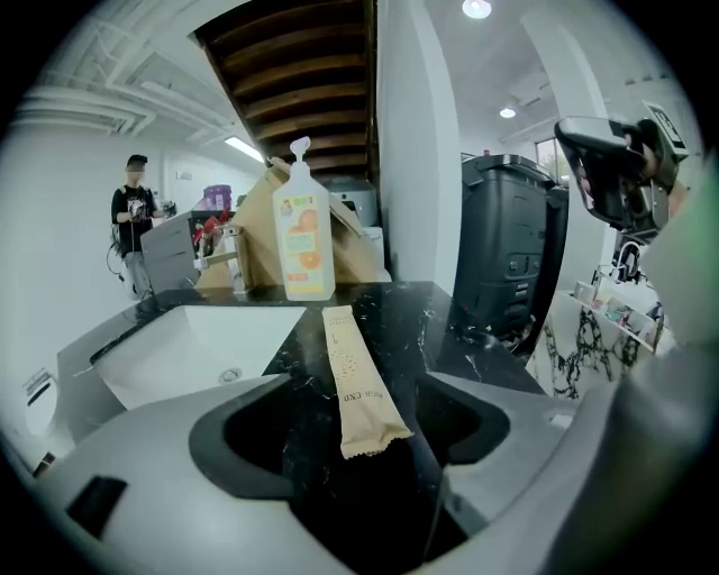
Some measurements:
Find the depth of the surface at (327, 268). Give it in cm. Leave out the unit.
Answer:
33.1
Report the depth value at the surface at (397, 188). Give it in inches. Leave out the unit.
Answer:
49.3
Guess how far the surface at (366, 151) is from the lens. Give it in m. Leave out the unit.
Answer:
1.709
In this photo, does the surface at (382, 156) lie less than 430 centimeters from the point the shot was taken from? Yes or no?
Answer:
Yes
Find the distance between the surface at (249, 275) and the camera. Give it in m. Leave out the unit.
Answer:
0.425
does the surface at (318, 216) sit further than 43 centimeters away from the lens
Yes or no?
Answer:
No
